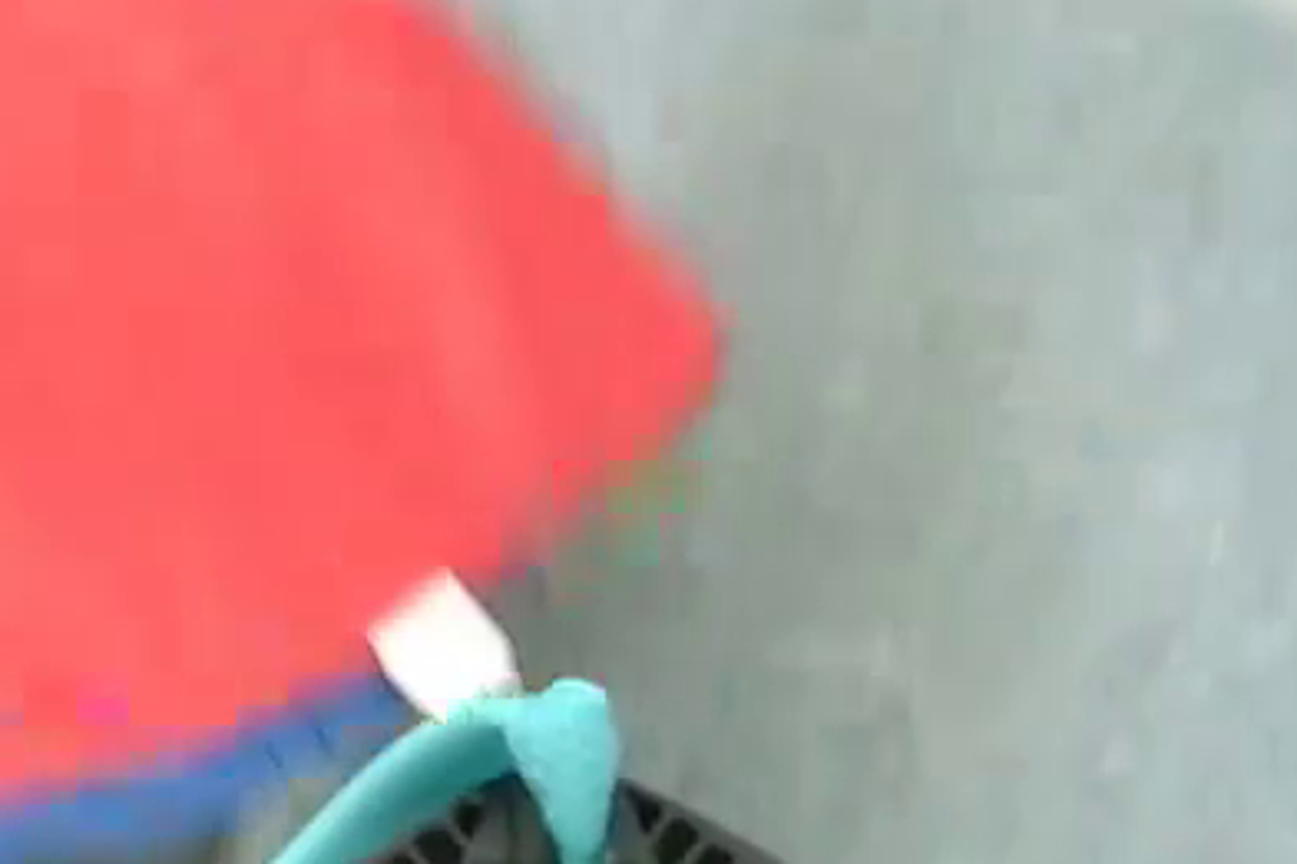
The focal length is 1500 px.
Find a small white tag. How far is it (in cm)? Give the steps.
Pixel: (451, 640)
Endpoints: (403, 693), (494, 621)
Span in pixels = sqrt((494 - 403)**2 + (693 - 621)**2) = 116 px
Physical span ~ 1.7 cm
Depth = focal length * physical span / span in pixels = 1500 * 1.7 / 116 = 22.0 cm
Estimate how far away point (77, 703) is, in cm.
20.9
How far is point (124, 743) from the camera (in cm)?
21.1
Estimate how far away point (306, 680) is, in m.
0.22
